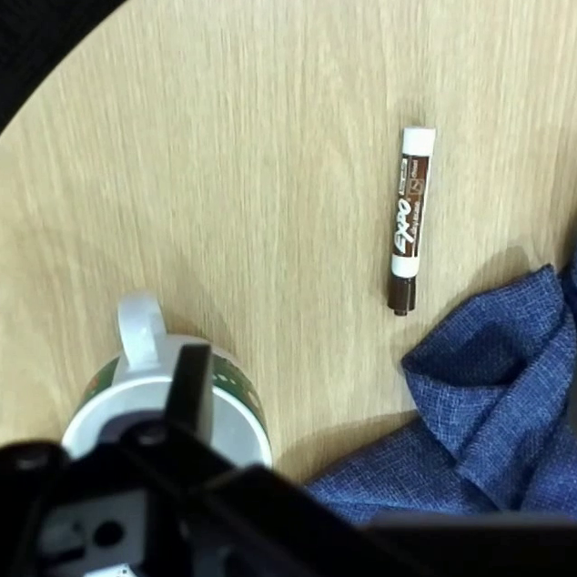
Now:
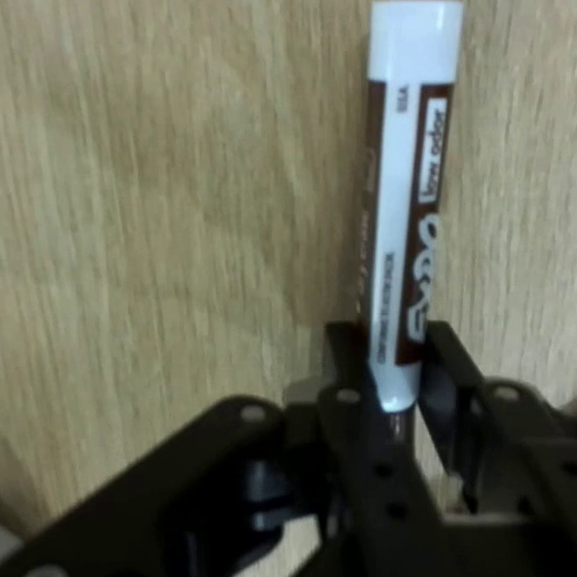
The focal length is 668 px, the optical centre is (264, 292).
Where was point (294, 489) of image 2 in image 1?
on the gripper
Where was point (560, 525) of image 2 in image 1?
on the gripper
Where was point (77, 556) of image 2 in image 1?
on the gripper
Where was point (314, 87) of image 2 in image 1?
[369, 159]
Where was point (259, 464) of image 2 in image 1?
on the gripper
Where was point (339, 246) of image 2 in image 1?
[376, 221]
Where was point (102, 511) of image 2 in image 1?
on the gripper
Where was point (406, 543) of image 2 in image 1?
on the gripper
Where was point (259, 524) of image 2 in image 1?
on the gripper
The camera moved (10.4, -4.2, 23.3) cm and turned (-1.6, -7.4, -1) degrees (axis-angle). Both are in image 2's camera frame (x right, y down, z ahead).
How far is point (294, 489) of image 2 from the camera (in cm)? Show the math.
Match in image 1: it moves with the camera, so can't triangulate
Depth by eye: about 12.3 cm
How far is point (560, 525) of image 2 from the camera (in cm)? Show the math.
Match in image 1: it moves with the camera, so can't triangulate
Depth by eye: about 8.7 cm
